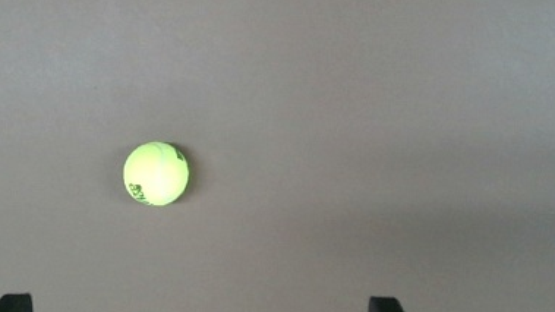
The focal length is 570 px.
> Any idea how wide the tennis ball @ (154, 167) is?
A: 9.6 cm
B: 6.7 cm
B
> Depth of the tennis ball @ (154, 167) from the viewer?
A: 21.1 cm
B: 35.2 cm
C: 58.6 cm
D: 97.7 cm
C
